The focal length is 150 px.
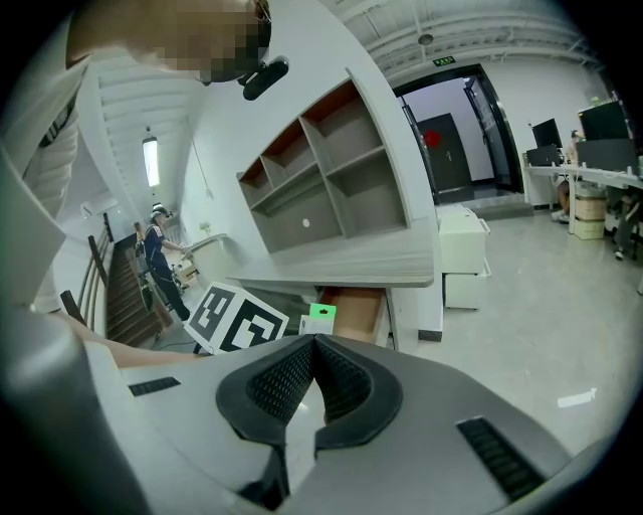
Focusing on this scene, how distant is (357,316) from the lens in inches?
14.64

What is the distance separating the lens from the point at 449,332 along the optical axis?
2.268 feet

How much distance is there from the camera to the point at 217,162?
107.4 cm

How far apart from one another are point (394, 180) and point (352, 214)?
0.744 feet

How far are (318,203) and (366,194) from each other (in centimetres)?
24.9

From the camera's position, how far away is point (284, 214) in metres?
0.908

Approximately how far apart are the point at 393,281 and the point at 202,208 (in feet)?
7.785

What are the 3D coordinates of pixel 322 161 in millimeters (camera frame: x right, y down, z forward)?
(6, -372, 525)

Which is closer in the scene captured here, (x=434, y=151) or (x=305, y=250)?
(x=305, y=250)

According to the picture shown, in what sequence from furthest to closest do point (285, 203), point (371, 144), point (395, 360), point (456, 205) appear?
point (456, 205), point (285, 203), point (371, 144), point (395, 360)

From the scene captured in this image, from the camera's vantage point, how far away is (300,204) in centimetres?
80.3

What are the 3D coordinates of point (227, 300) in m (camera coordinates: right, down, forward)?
(-0.089, 0.040, 0.130)

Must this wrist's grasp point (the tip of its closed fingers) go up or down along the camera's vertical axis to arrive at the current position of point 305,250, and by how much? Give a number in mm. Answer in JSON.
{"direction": "up", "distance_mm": 86}

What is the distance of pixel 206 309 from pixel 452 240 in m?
0.989

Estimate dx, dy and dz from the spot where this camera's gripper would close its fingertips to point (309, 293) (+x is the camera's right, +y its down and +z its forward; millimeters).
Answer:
(-24, 52, 341)

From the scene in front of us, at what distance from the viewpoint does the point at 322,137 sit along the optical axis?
544mm

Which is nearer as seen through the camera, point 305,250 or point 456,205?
point 305,250

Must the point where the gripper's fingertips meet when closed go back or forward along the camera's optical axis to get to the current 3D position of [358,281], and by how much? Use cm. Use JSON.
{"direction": "forward", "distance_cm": 16.7}

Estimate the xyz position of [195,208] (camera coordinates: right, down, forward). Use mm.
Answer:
(-1941, -770, 1906)

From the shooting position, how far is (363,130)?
463mm

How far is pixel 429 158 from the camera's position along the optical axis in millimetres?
2995

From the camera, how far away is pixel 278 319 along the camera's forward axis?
153 millimetres

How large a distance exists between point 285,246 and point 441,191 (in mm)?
4411

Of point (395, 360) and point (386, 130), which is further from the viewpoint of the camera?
point (386, 130)

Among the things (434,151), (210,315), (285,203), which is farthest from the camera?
(434,151)

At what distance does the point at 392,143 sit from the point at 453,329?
40.68 inches

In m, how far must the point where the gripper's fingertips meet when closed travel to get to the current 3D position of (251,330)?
0.063
